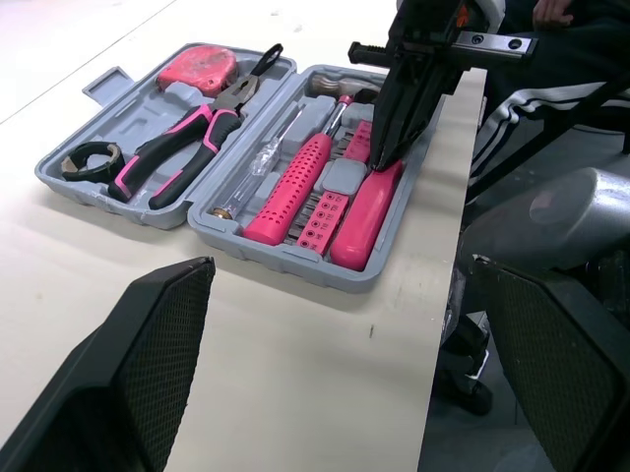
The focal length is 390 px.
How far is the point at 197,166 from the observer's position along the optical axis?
0.851 ft

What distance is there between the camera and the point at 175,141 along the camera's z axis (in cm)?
27.9

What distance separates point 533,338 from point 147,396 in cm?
7.3

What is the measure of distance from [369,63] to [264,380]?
220 mm

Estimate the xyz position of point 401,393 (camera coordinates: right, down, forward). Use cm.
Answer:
(4.1, 7.4, 17.9)

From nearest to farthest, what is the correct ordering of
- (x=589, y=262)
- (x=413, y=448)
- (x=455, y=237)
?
(x=413, y=448)
(x=455, y=237)
(x=589, y=262)

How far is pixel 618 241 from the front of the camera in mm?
289

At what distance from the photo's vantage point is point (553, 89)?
0.822 metres

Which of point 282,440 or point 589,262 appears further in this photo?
point 589,262

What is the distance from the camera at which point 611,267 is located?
244 millimetres

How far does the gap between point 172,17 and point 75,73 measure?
15.1 cm

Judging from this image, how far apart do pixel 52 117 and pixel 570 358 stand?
422 millimetres

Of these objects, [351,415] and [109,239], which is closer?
[351,415]

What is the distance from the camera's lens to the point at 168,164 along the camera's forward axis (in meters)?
0.276

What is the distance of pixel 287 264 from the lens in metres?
0.209

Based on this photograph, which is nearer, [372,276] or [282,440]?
[282,440]

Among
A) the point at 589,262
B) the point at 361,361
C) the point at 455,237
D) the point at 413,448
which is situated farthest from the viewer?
the point at 589,262

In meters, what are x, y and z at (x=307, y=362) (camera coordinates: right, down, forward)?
(-0.003, 0.063, 0.190)

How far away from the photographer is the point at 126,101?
0.314 meters

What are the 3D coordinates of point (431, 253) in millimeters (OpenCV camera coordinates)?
(71, 10, 229)

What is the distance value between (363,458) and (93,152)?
27.0 centimetres

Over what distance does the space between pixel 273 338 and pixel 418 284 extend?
86 mm

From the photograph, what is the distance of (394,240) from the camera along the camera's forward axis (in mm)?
236
